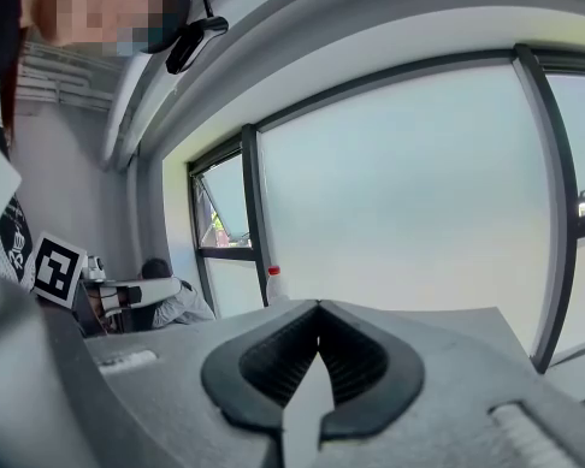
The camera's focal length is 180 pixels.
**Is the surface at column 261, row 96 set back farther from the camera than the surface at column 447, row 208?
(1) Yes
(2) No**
1

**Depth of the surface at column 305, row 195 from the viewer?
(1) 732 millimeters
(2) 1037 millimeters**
2

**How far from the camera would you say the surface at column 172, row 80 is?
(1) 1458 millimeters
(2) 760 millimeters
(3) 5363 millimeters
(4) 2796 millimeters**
2

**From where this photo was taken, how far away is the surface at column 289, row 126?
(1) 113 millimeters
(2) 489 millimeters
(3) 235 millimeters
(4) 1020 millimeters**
4

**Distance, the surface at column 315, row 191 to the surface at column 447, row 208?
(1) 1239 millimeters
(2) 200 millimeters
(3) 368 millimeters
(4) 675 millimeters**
4

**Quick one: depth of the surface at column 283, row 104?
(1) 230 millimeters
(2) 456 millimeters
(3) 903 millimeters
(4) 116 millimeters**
3

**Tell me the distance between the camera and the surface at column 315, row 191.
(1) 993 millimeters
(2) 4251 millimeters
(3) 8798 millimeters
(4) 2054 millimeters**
1

